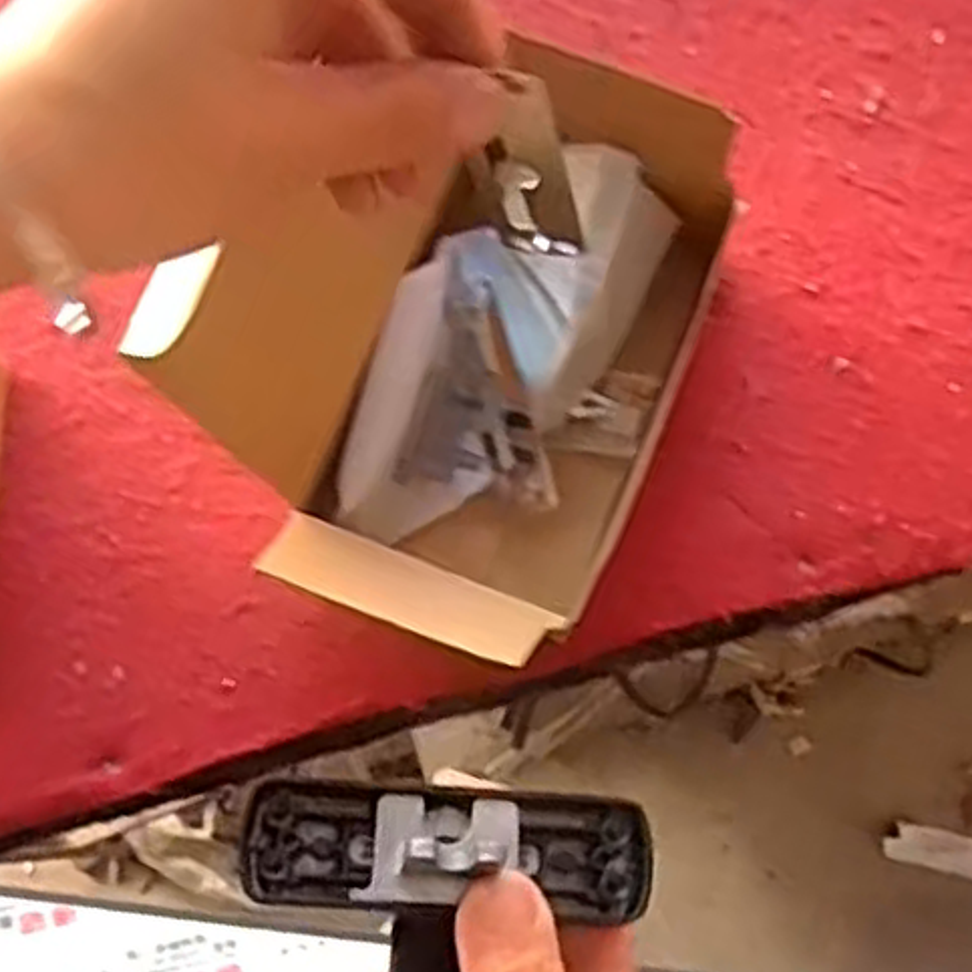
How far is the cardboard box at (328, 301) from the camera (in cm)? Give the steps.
Edge pixels: (537, 39), (316, 595)
True size: about 21.7 cm
Apparent size = sqrt((537 - 316)^2 + (595 - 39)^2) = 598 px
Focal length: about 1240 px
Distance = focal length * true size / apparent size = 1240 * 21.7 / 598 = 45.0 cm
